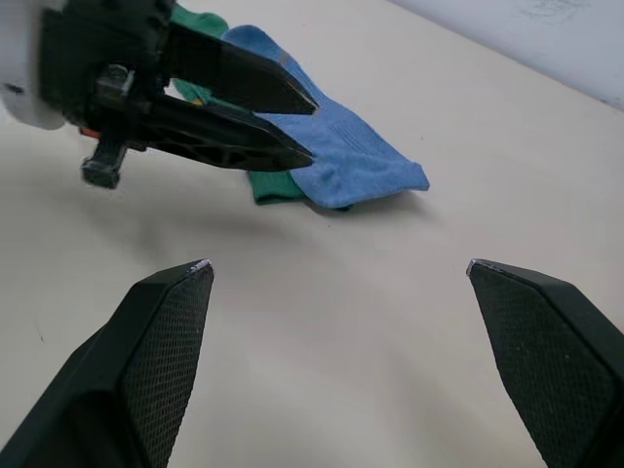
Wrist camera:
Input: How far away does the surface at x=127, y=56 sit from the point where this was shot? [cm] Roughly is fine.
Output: Somewhere near 14 cm.
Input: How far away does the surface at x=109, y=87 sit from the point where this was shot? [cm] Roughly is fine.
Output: Somewhere near 14 cm.
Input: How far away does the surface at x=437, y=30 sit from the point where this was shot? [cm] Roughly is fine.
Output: Somewhere near 62 cm.
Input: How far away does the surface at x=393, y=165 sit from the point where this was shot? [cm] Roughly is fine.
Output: Somewhere near 29 cm.
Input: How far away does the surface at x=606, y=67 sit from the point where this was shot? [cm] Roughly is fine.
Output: Somewhere near 53 cm.
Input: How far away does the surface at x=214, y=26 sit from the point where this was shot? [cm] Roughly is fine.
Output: Somewhere near 43 cm.
